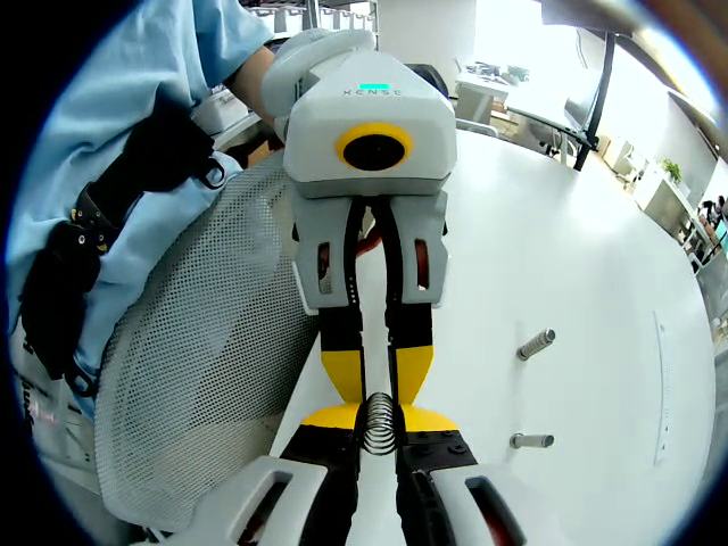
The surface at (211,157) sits 6.8 inches from the camera.
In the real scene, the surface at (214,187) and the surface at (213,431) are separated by 9.4 inches, point to point.
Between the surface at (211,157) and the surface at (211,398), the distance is 9.5 inches.
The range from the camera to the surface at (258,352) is 9.3 inches.
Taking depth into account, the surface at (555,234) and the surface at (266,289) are 17.4 inches apart.
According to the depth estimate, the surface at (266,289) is 9.9 inches from the camera.
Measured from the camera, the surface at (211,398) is 7.2 inches away.
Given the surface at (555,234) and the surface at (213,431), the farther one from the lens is the surface at (555,234).
